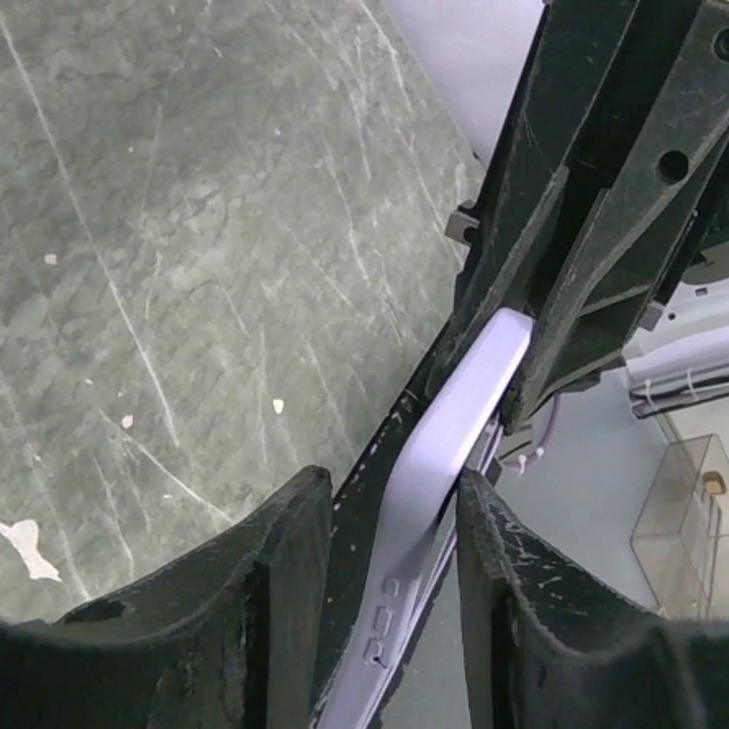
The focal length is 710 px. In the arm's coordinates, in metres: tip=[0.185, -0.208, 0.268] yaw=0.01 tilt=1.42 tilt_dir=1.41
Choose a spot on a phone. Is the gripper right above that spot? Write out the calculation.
Phone: at (449, 433)
Spot straight below the gripper: (391, 480)
Gap right in the picture: about -0.002 m
Gap up in the picture: about 0.006 m
Picture right, in the arm's axes = (cos(yaw), sin(yaw)) = (cos(0.01), sin(0.01)) = (1.000, 0.010)
Picture up, in the arm's axes = (-sin(yaw), cos(yaw)) = (-0.010, 1.000)
Move = gap right * picture right + gap up * picture up = -0.002 * (1.000, 0.010) + 0.006 * (-0.010, 1.000) = (-0.002, 0.006) m
Goal = tip + move = (0.185, -0.208) + (-0.002, 0.006) = (0.183, -0.202) m
Distance to move = sqrt((-0.002)^2 + 0.006^2) = 0.006 m
Lined up (within 0.02 m)? 0.006 < 0.02, so yes
